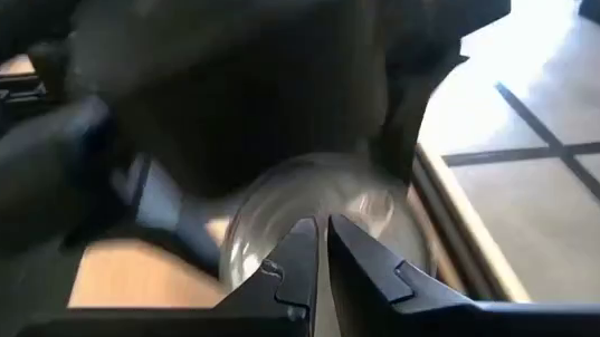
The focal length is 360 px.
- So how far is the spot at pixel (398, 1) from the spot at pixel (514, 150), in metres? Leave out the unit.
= 1.71
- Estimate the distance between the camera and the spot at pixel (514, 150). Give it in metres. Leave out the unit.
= 1.57
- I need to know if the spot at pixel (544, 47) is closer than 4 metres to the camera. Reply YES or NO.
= YES.
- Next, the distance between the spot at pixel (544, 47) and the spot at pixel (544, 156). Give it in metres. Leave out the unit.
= 1.08
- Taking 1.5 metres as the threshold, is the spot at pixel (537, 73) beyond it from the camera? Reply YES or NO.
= YES.
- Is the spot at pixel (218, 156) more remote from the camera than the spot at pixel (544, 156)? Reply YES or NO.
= NO.
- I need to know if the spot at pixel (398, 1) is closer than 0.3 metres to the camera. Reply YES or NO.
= YES.
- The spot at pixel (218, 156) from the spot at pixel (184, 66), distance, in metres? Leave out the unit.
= 0.02
